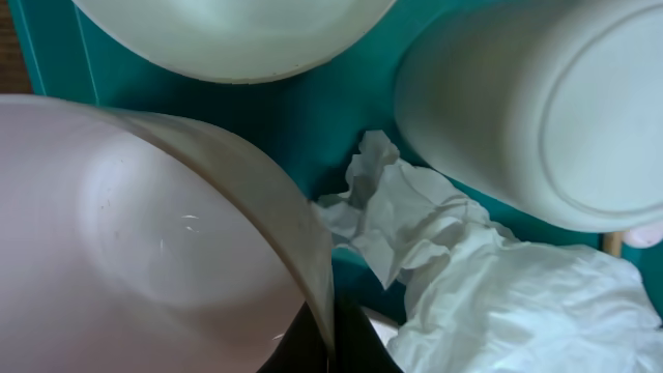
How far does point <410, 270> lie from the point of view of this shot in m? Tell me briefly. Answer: Point <410, 270> sits 0.141 m from the camera.
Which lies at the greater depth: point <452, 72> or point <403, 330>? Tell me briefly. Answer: Measured from the camera, the farther of point <452, 72> and point <403, 330> is point <403, 330>.
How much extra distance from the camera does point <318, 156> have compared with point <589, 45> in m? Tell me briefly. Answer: The extra depth of point <318, 156> over point <589, 45> is 0.093 m.
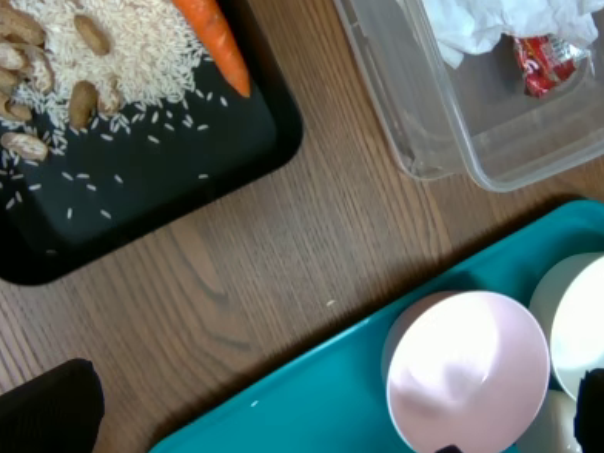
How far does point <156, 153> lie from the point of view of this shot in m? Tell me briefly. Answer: Point <156, 153> sits 0.315 m from the camera.
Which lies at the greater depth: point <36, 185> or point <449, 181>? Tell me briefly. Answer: Measured from the camera, the farther of point <36, 185> and point <449, 181> is point <449, 181>.
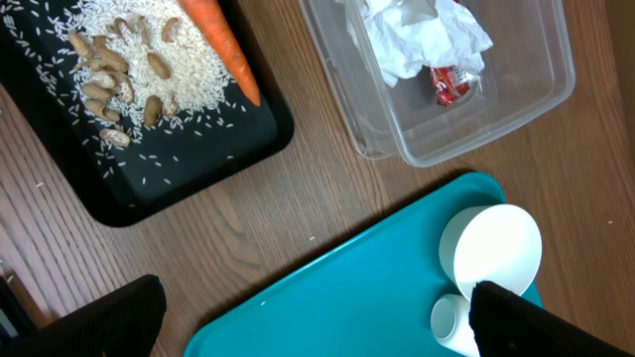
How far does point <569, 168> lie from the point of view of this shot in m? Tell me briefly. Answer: Point <569, 168> sits 0.439 m from the camera.
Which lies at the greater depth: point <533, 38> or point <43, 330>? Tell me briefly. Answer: Measured from the camera, the farther of point <533, 38> and point <43, 330> is point <533, 38>.
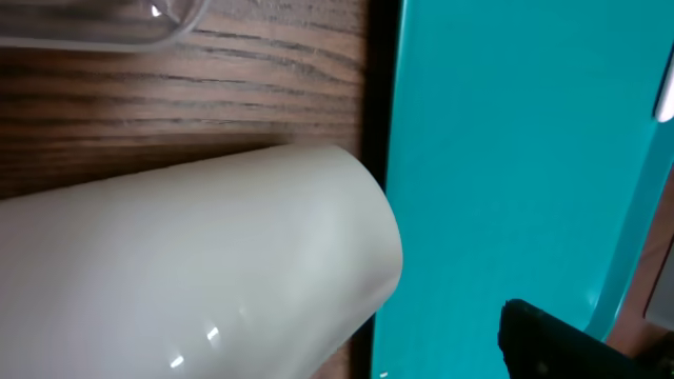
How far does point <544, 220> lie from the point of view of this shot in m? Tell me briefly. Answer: Point <544, 220> sits 0.239 m from the camera.
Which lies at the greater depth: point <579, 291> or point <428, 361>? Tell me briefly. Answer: Measured from the camera, the farther of point <579, 291> and point <428, 361> is point <579, 291>.
